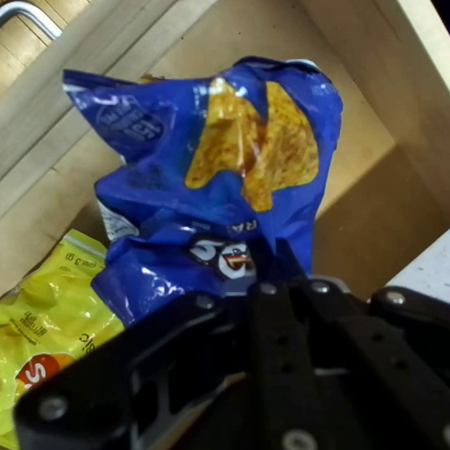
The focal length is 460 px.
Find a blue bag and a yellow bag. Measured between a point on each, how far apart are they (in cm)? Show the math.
Blue bag: at (169, 168), depth ~ 13.6 cm
Yellow bag: at (49, 325), depth ~ 28.2 cm
Gap in the image plane ~ 11.1 cm
Depth gap = 28.2 - 13.6 = 14.6 cm
Total distance = sqrt(gap in the image plane**2 + depth gap**2) = sqrt(11.1**2 + 14.6**2) = 18.3 cm
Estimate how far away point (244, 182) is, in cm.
13.5
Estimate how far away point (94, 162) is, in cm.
28.8
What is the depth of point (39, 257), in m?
0.306
